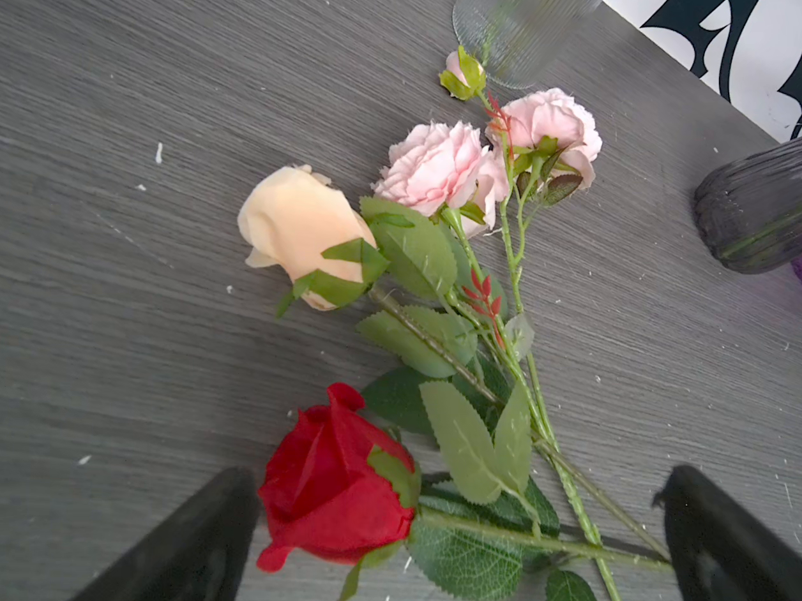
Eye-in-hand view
Question: Suppose the camera faces due south. Is the red rose seen at <338, 514> on the east or west side of the vase seen at <789, 198>?
Answer: East.

Question: Camera's view: is leftward or rightward the way to push the vase seen at <789, 198> so it ends up touching the stem seen at <444, 519>?
Answer: Leftward.

Question: First claim: the vase seen at <789, 198> is nearer the camera than the stem seen at <444, 519>. Second claim: the stem seen at <444, 519> is nearer the camera than the vase seen at <789, 198>. Which is true, the second claim or the first claim?
Answer: The second claim.

Question: Would it be correct to say the red rose seen at <338, 514> sits farther from the lens than the vase seen at <789, 198>?
Answer: No.

